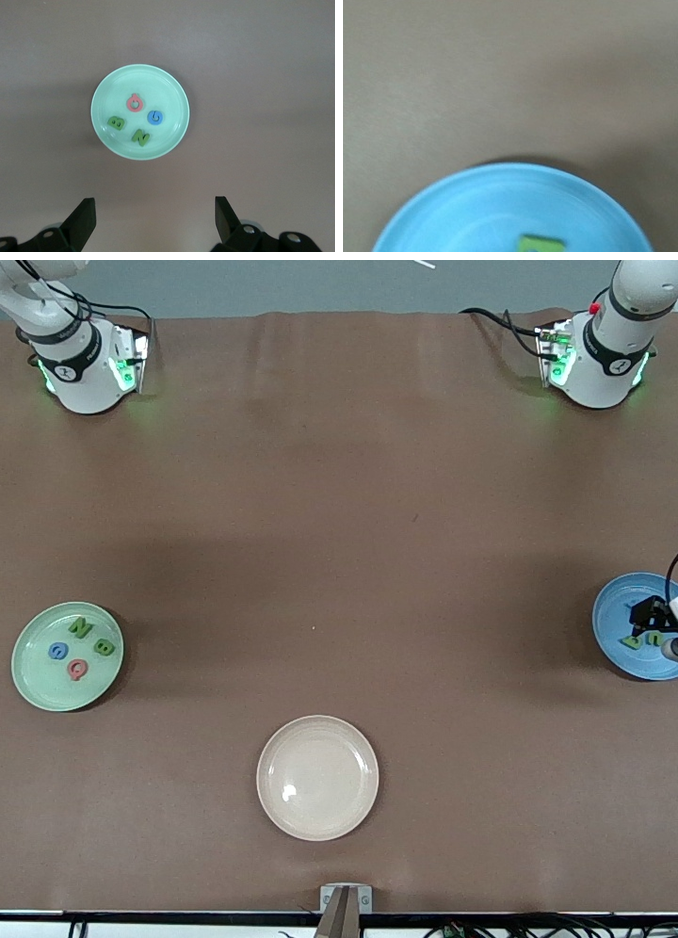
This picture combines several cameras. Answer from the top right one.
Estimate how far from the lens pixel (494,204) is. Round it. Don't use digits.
Twenty-eight centimetres.

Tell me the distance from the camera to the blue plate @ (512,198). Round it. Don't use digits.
Twenty-eight centimetres.

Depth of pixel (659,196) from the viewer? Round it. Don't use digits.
Twenty-eight centimetres.

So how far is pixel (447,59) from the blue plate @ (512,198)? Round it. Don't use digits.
Eleven centimetres.

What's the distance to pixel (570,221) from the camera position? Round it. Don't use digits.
Twenty-eight centimetres.

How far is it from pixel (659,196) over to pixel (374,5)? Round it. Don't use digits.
Twenty-four centimetres.

